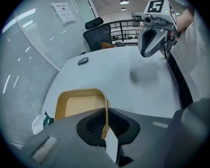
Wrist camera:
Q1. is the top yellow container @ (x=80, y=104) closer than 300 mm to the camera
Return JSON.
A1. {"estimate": true}

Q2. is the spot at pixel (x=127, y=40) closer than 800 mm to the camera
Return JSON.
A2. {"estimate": false}

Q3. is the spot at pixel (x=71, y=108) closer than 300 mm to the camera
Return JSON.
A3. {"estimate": true}

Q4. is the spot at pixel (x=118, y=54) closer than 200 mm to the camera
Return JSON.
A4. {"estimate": false}

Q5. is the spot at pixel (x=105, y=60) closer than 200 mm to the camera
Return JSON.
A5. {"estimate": false}

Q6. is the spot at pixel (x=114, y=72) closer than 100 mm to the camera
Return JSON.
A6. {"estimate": false}

